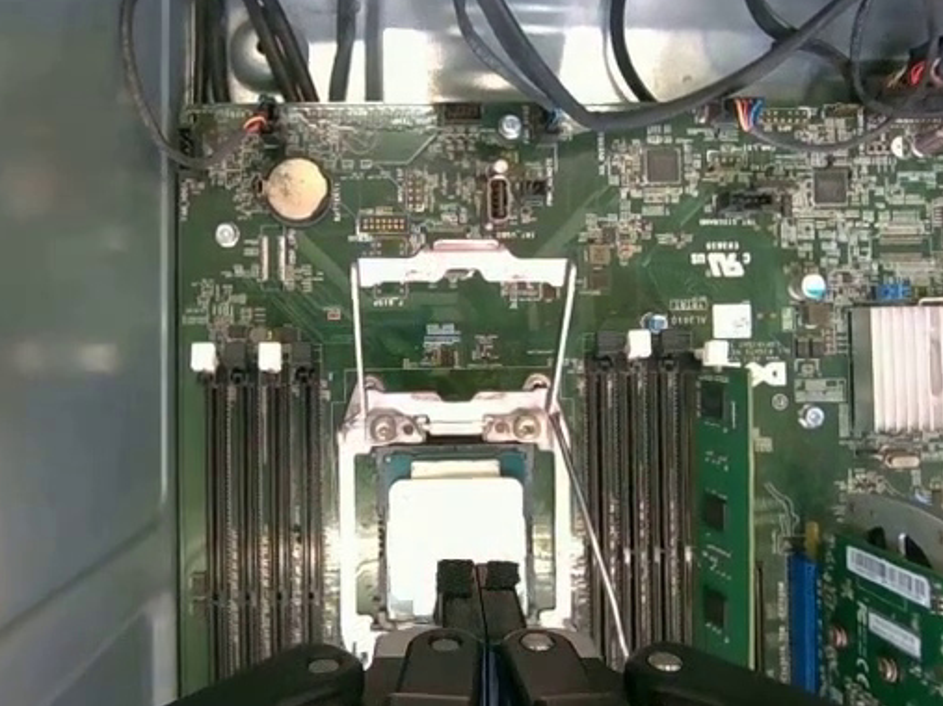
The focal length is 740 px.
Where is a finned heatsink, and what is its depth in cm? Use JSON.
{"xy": [921, 363], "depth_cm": 23.8}
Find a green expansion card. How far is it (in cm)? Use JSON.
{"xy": [910, 599], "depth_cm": 19.1}
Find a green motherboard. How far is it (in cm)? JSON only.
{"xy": [666, 246], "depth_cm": 24.9}
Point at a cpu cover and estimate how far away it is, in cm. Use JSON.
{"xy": [447, 420], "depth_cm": 23.7}
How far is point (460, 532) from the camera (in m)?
0.234
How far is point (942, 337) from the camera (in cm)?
23.9
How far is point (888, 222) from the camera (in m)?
0.251
